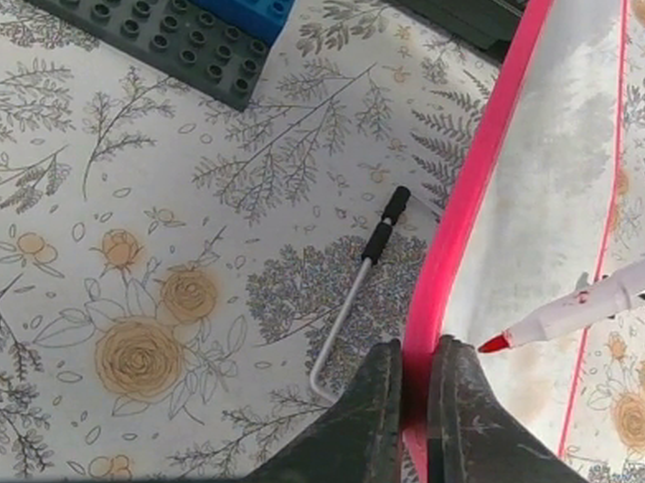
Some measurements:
distance from camera to pixel [30, 9] (mm):
400
distance from camera to the Allen key located at [373, 249] (mm):
421
estimated depth of pixel [249, 139] (mm):
423
direct distance pixel [319, 376]–the Allen key located at [373, 249] (mm):
86
